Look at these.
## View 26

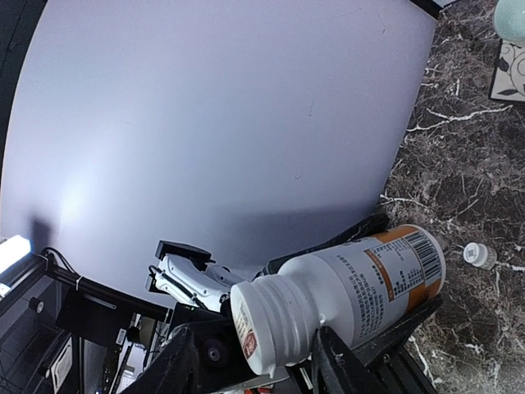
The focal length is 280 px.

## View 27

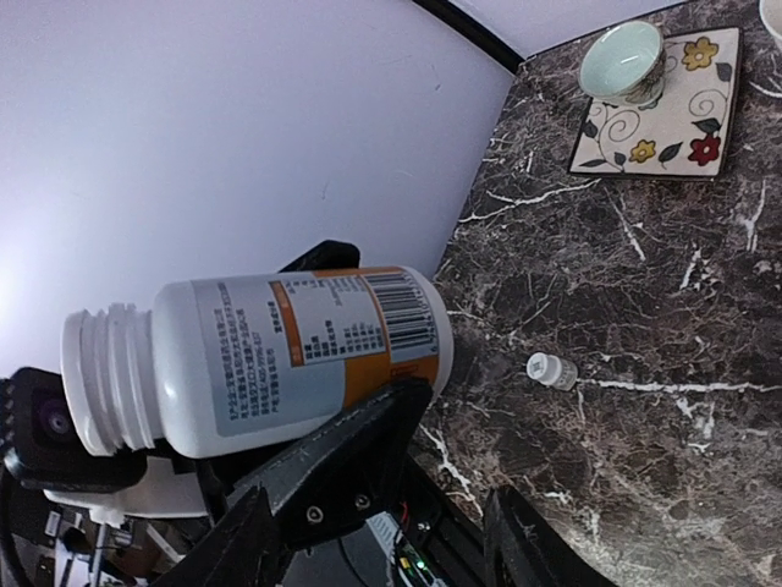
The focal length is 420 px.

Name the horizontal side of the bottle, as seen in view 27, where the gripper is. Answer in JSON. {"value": "right"}
